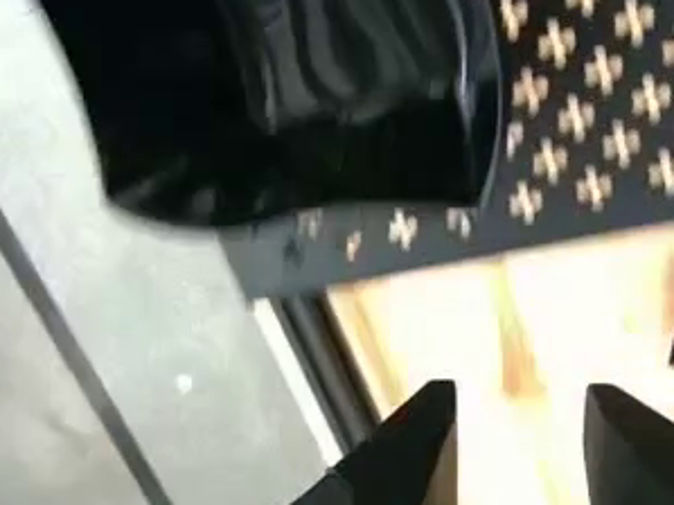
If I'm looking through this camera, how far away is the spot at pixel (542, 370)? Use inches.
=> 13.3 in
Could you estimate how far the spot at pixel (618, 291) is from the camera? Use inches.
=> 12.0 in
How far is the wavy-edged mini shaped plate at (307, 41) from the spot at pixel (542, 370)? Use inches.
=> 8.7 in
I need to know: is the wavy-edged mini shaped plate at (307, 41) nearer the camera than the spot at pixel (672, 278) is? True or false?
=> true
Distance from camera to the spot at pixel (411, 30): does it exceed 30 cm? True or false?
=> false
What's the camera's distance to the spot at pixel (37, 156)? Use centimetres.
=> 158.2 cm
